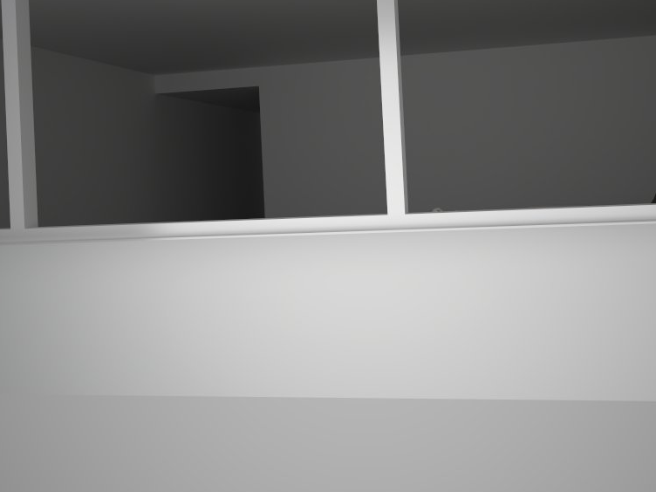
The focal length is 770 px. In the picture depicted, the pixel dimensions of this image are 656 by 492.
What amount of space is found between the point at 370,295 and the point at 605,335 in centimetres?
114

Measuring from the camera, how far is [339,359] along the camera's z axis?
13.0 ft

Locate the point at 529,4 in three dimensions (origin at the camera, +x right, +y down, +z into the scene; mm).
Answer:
(1742, -2071, 6376)

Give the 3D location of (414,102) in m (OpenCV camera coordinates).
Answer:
(1.04, -1.71, 9.05)

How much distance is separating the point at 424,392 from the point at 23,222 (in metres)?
2.19

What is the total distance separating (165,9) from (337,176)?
12.5ft

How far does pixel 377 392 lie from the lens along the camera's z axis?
394 centimetres

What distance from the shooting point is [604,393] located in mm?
3666

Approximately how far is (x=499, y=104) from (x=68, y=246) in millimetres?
5899

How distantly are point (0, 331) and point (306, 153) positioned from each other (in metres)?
5.47

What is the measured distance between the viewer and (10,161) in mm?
3968

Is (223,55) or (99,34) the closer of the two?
(99,34)

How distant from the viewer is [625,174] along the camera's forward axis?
8.54m

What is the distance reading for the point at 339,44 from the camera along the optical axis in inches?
315

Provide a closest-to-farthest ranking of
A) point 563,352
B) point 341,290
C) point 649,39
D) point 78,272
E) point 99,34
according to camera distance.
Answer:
1. point 563,352
2. point 341,290
3. point 78,272
4. point 99,34
5. point 649,39

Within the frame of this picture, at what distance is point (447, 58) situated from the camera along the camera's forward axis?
8.89 metres

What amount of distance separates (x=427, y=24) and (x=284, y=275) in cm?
401

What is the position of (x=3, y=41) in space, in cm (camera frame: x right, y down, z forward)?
(-166, -104, 391)

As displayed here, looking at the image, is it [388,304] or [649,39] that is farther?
[649,39]

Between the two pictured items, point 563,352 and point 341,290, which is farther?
point 341,290

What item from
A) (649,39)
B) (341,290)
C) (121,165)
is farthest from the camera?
(121,165)

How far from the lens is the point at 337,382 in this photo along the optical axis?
399 cm

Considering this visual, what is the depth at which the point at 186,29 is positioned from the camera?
22.5 feet
